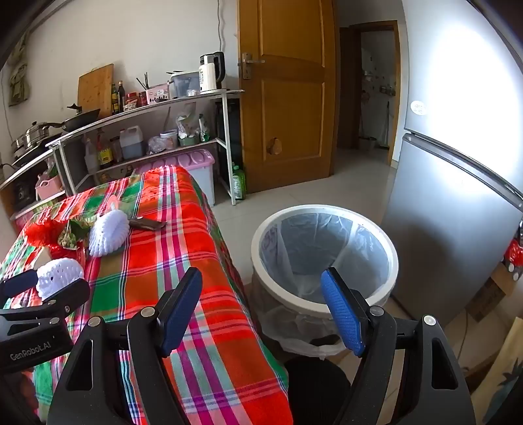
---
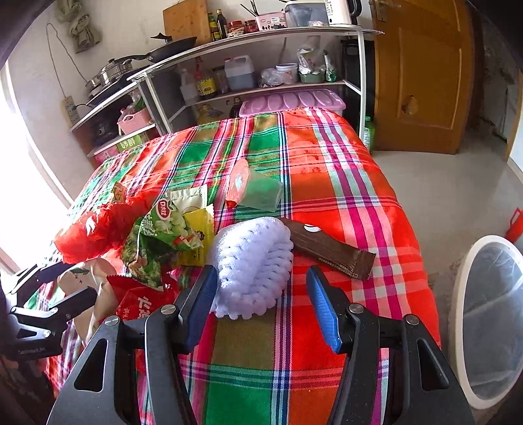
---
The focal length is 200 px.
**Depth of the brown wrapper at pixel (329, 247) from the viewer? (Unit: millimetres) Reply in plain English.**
The depth is 133 mm.

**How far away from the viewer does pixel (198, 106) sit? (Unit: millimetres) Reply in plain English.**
It's about 1109 mm away.

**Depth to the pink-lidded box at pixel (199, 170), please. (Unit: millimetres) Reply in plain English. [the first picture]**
1107 mm or so.

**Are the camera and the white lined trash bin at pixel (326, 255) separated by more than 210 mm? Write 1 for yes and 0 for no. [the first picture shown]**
1

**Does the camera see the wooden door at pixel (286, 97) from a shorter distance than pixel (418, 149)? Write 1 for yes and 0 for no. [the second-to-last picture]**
0

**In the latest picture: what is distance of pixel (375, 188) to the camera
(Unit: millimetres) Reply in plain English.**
174 mm from the camera.

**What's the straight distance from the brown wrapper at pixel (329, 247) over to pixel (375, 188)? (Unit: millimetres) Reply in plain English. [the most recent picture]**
I'd say 92 mm.

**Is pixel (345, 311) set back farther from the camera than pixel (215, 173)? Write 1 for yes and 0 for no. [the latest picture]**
0

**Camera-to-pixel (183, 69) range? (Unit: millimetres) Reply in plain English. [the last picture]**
It's 876 mm away.

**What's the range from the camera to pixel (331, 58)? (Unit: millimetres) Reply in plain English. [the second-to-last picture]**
About 1076 mm from the camera.

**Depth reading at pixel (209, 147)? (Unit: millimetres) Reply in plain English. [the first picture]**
Its depth is about 1407 mm.

